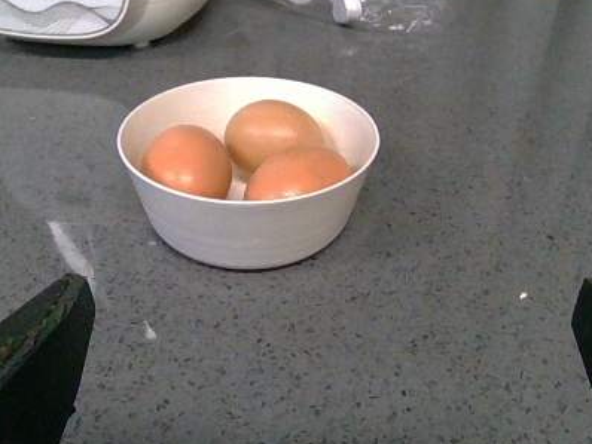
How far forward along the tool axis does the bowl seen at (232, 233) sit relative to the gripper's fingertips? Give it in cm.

Projected onto the approach axis, the distance from the fingertips to the bowl seen at (232, 233) comes to 11.4 cm.

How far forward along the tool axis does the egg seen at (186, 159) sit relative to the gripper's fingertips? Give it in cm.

Projected onto the approach axis, the distance from the fingertips to the egg seen at (186, 159) comes to 15.2 cm.

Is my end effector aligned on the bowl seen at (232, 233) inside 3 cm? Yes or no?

no

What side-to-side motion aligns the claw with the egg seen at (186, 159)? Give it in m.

Seen from the wrist camera, the egg seen at (186, 159) is offset from the fingertips by 0.048 m to the left.

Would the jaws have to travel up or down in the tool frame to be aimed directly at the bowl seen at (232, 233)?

In the gripper's own frame, the vertical direction toward the bowl seen at (232, 233) is down.

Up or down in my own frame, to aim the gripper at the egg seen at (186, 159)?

In the tool frame, the vertical direction toward the egg seen at (186, 159) is down.

